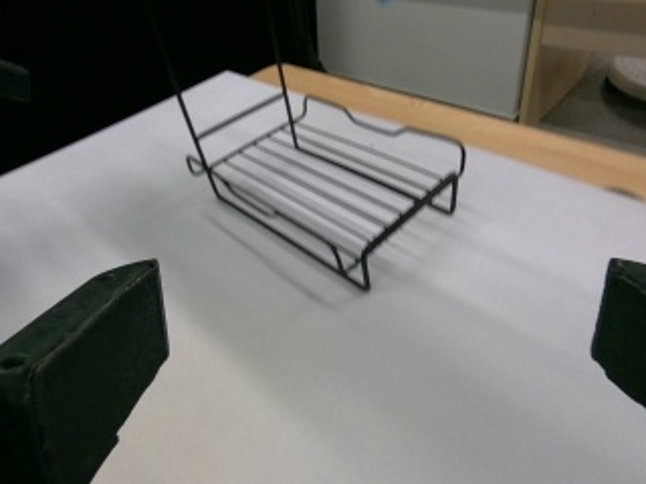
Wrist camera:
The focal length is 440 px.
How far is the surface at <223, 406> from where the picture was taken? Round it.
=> 0.27m.
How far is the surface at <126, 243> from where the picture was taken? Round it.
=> 0.40m.
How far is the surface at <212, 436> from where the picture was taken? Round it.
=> 0.25m.
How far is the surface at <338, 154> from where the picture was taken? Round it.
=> 0.46m.
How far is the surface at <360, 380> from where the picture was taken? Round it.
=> 0.26m.
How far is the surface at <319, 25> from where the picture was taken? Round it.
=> 1.83m.
